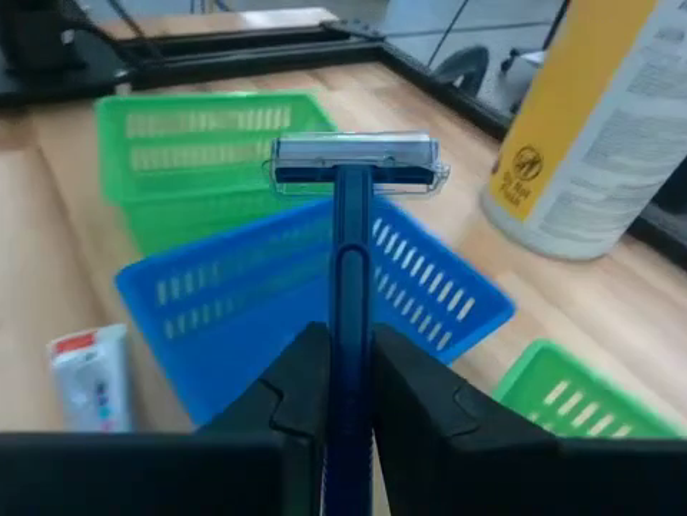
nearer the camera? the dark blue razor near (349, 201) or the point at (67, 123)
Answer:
The dark blue razor near (349, 201) is the nearer one.
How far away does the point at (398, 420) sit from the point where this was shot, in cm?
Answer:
I'd estimate 7.9 centimetres.
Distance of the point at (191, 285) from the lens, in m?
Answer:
I'd say 0.220 metres.
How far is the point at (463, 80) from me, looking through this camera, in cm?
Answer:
I'd estimate 55.0 centimetres.
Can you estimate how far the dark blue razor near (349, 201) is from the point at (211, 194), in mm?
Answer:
I'd say 151 millimetres.
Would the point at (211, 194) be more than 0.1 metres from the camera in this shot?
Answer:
yes
